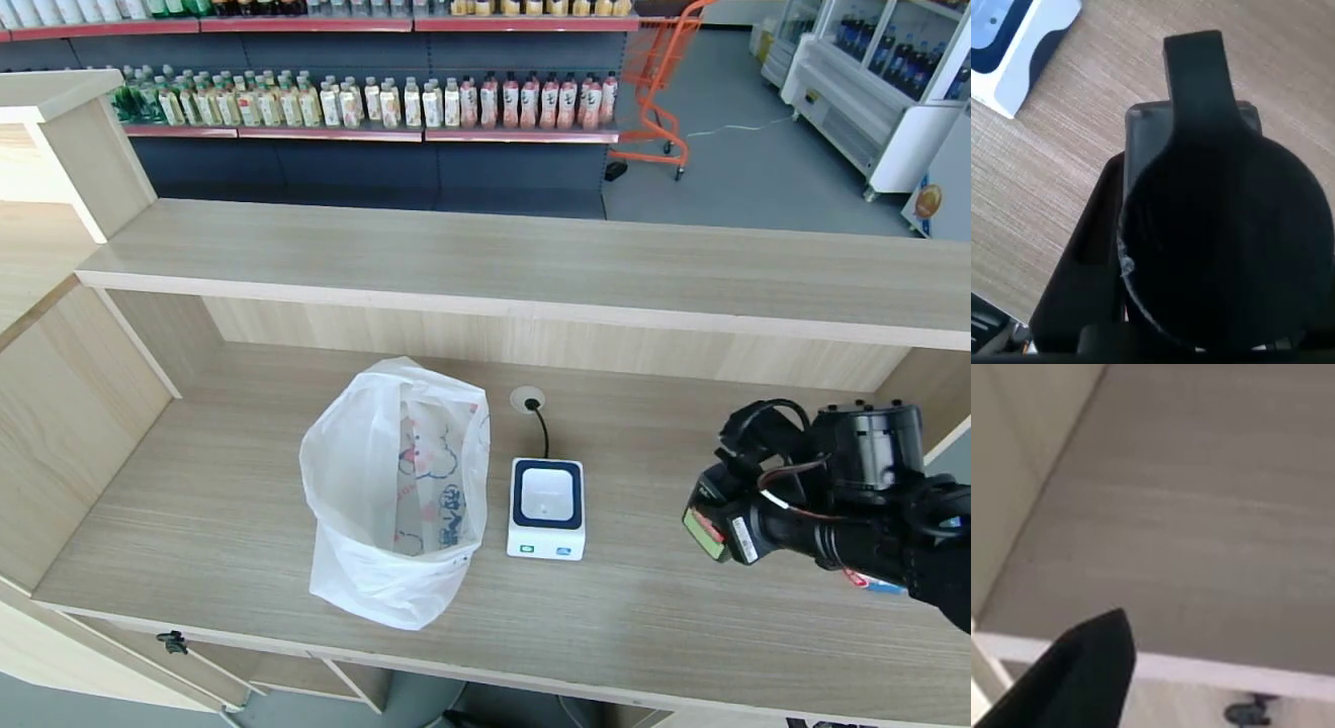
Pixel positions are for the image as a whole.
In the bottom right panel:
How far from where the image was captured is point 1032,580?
554mm

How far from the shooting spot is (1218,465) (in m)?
0.60

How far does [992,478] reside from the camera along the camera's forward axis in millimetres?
552

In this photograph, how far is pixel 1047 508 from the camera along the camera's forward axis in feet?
1.95

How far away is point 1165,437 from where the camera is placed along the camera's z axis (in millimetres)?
624

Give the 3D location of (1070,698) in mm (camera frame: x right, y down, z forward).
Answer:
(-10, 20, 112)

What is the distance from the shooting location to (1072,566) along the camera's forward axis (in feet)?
1.83

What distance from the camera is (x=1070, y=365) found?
0.64 m

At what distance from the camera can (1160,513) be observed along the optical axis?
1.887 ft

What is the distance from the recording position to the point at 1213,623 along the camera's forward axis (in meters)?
0.51
